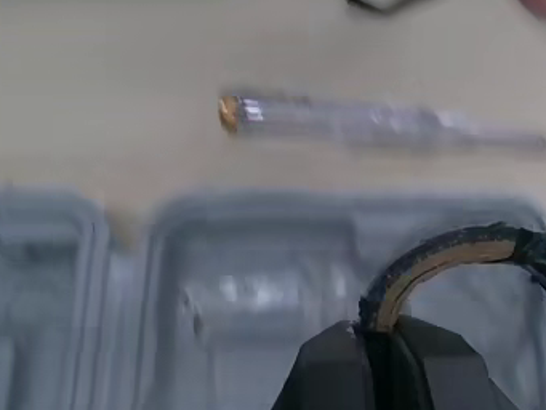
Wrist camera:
farther target (the spot at pixel (x=397, y=265), the spot at pixel (x=213, y=236)) - The spot at pixel (x=213, y=236)
Euclidean the spot at pixel (x=524, y=144)–the spot at pixel (x=213, y=236) - 4.4 inches
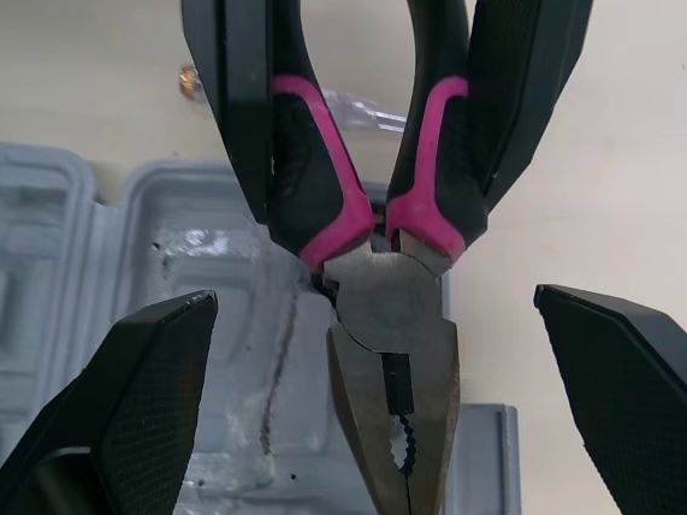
farther target (the spot at pixel (x=277, y=271), the spot at pixel (x=368, y=438)) - The spot at pixel (x=277, y=271)
Euclidean the spot at pixel (x=430, y=471)–the spot at pixel (x=155, y=172) - 5.1 inches
